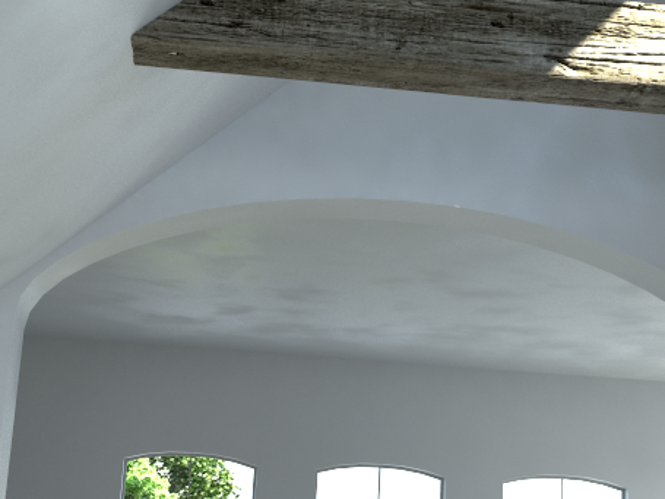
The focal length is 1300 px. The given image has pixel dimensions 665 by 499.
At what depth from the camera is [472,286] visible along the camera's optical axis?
716cm

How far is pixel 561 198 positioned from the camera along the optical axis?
4608 mm

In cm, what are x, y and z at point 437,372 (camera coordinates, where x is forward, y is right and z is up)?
(968, 79, -92)

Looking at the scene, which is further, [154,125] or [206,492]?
[206,492]

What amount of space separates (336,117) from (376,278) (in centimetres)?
261

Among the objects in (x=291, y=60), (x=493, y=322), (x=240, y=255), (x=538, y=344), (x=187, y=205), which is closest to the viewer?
(x=291, y=60)

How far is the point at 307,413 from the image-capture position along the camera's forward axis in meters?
9.50

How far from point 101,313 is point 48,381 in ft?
3.83

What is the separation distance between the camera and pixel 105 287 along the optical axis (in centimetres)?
769

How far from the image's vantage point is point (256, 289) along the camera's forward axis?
752 centimetres

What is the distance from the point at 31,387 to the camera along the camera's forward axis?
9335 millimetres

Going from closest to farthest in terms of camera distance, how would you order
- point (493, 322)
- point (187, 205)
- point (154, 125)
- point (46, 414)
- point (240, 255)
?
point (154, 125) < point (187, 205) < point (240, 255) < point (493, 322) < point (46, 414)

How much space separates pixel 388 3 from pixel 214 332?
577cm

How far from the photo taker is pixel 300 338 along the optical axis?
8.95 metres

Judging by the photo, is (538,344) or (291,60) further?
(538,344)

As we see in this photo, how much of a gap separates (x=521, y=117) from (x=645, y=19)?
1268 mm

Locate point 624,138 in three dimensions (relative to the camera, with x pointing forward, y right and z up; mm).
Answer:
(4689, 1060, 402)

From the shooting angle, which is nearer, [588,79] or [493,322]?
[588,79]

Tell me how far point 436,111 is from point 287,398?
5170 mm

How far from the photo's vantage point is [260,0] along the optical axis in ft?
10.9

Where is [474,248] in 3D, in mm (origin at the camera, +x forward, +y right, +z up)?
(6376, 699, 7)

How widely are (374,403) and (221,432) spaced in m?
1.15

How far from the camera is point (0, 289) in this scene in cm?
431
